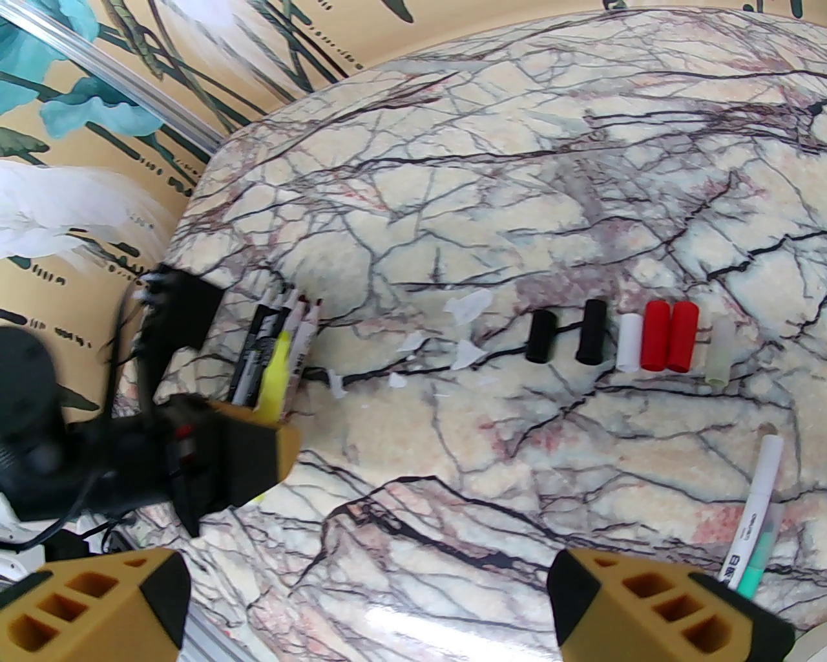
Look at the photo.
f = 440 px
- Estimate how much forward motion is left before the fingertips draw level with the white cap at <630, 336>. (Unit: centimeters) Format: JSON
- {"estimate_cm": 13.0}
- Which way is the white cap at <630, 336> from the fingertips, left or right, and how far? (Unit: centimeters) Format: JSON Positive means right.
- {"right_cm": 14.2}
